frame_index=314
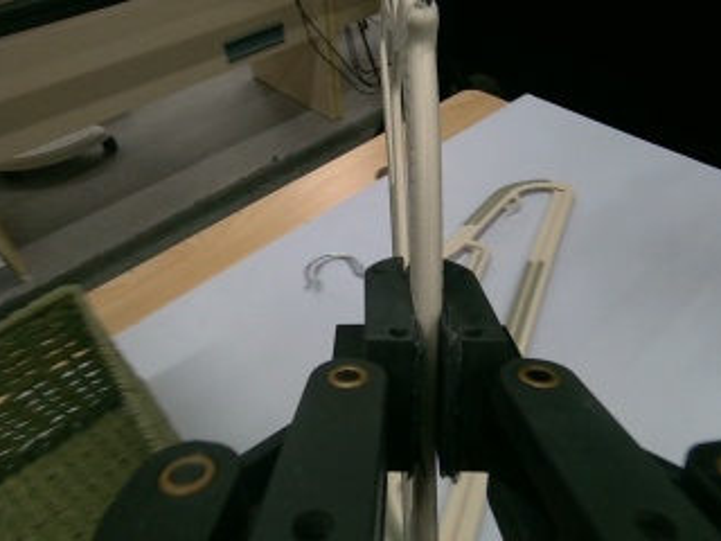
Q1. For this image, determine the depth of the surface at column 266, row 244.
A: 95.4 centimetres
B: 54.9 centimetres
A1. B

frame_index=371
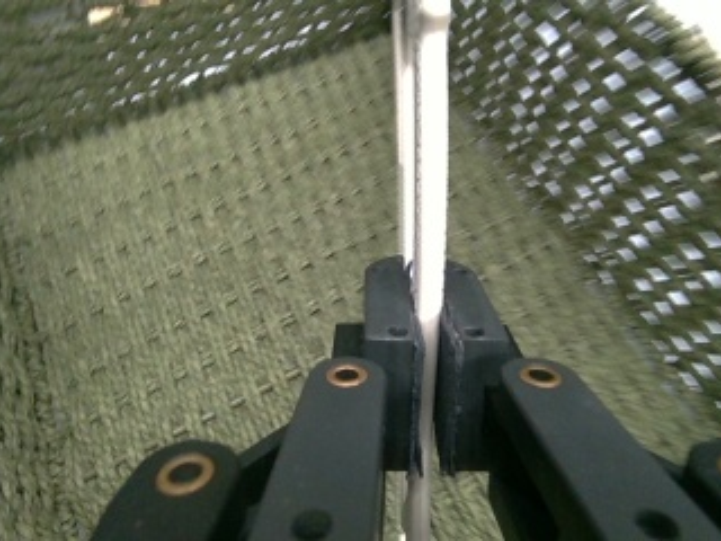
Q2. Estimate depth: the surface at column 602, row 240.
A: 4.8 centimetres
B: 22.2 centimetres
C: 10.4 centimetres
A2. B

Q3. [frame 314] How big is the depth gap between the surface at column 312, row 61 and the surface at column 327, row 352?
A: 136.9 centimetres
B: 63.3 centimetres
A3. A

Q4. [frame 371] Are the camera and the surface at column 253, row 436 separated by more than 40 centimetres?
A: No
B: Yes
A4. A

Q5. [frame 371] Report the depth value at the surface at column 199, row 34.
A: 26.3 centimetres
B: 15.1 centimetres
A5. A

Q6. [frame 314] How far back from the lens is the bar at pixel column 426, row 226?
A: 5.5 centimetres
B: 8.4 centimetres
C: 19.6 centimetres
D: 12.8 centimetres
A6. B

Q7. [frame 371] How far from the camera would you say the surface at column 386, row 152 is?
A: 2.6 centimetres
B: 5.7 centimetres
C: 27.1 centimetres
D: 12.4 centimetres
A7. C

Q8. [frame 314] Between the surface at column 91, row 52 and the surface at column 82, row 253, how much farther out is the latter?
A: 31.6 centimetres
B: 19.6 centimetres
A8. B

